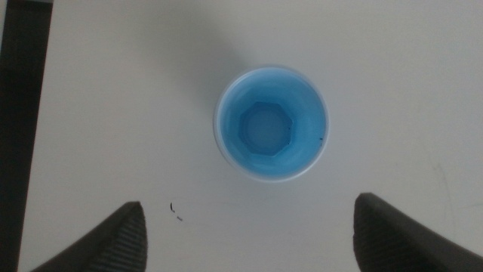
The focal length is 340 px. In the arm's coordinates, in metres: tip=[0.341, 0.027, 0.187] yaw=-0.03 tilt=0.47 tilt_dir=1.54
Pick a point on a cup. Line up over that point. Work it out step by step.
Cup: at (270, 119)
Going straight down, the gripper lands at: (250, 188)
Offset right in the picture ≈ 0.019 m
Offset up in the picture ≈ 0.057 m
Picture right, in the arm's axes = (cos(yaw), sin(yaw)) = (cos(-0.03), sin(-0.03)) = (1.000, -0.030)
Picture up, in the arm's axes = (-sin(yaw), cos(yaw)) = (0.030, 1.000)
Move = offset right × picture right + offset up × picture up = 0.019 × (1.000, -0.030) + 0.057 × (0.030, 1.000) = (0.021, 0.056) m
Target = tip + move = (0.341, 0.027) + (0.021, 0.056) = (0.362, 0.083) m
Distance to move = √(0.021² + 0.056²) = 0.060 m
Lined up to begin with (within 0.02 m)? 0.060 ≥ 0.02, so no
